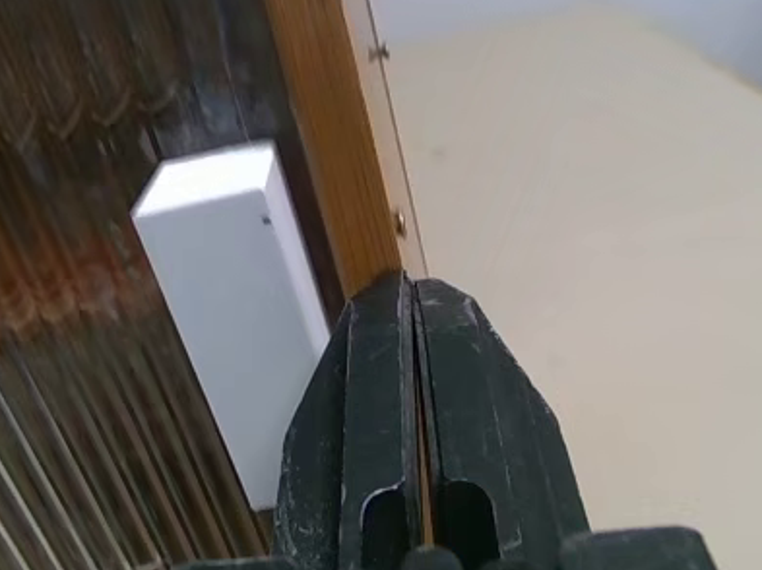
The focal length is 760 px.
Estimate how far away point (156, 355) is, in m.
0.128
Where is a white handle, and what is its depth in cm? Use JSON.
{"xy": [229, 293], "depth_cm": 10.4}
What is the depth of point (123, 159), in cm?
11.5
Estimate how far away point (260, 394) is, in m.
0.111
